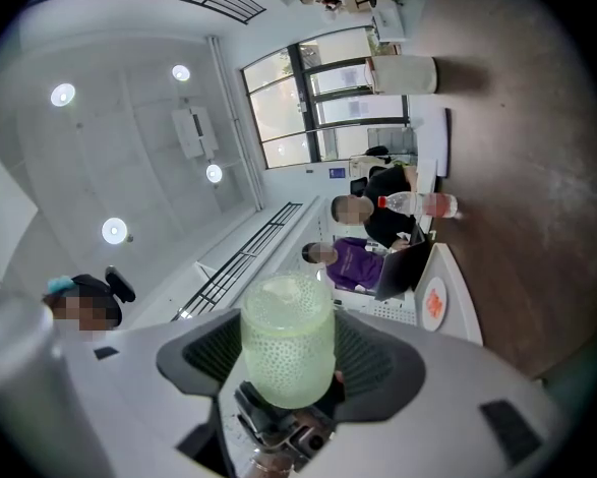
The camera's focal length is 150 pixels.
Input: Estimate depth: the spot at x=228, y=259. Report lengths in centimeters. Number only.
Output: 345
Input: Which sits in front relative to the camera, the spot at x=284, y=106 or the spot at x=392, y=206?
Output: spot at x=392, y=206
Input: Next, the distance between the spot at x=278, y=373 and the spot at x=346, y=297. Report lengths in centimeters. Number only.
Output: 570
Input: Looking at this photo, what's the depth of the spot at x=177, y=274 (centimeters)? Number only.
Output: 342
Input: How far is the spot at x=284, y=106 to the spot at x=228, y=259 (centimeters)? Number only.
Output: 441
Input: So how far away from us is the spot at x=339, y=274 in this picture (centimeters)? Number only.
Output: 131
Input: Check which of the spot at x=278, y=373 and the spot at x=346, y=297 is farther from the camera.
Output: spot at x=346, y=297
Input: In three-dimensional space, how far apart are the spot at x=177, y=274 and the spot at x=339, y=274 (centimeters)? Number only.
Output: 425
